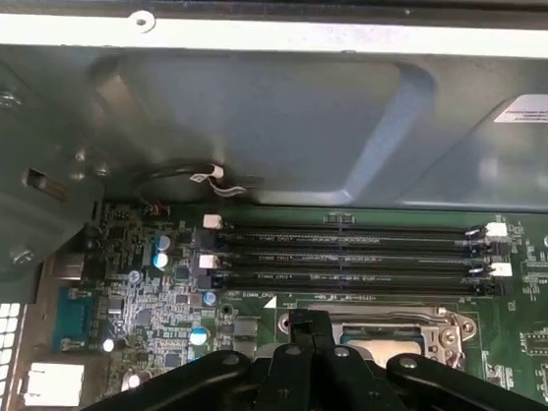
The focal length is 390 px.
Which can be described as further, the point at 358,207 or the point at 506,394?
the point at 358,207

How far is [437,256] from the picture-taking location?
8.17 inches

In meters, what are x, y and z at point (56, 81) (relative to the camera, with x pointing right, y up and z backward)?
(-0.057, 0.033, -0.102)

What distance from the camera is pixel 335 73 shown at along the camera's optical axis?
102mm

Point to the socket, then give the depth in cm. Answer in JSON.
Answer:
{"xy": [385, 334], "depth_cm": 19.4}

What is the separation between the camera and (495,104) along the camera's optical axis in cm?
10.8

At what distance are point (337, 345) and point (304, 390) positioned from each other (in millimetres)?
36

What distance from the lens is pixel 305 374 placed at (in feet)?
0.33

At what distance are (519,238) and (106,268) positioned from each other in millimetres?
227

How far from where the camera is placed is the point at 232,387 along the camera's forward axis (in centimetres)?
10.2

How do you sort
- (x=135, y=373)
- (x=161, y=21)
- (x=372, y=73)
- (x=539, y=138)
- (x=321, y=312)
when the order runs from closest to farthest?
(x=161, y=21)
(x=372, y=73)
(x=539, y=138)
(x=321, y=312)
(x=135, y=373)

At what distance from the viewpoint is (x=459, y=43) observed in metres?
0.07

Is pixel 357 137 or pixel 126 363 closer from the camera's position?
pixel 357 137

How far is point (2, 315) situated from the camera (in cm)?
15.7

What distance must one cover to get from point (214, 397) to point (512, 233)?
0.19m

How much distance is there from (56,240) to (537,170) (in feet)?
0.65

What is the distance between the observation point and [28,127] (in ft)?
0.40

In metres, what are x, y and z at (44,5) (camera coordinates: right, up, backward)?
(-0.043, 0.038, -0.073)
